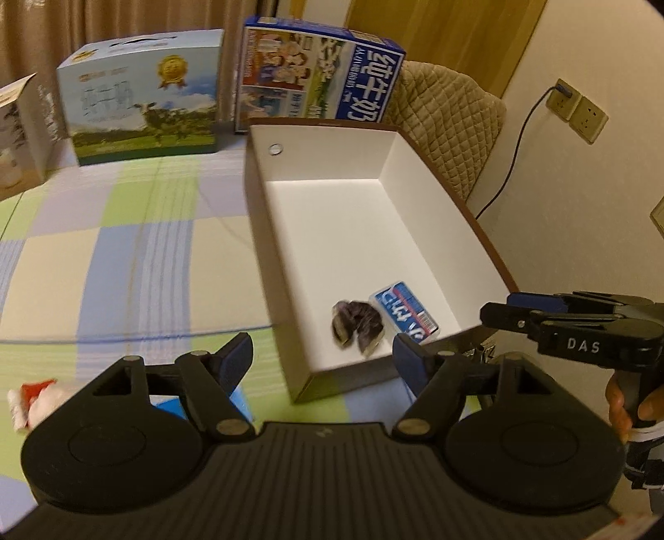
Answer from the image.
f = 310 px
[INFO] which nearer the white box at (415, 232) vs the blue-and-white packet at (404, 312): blue-and-white packet
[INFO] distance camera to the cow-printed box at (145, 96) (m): 0.369
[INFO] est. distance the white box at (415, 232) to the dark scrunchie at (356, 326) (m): 0.210
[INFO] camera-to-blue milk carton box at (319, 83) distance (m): 0.478
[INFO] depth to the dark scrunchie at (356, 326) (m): 0.327
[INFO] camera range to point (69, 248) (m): 0.323
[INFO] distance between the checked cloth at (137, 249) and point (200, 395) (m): 0.357
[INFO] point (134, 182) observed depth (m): 0.420
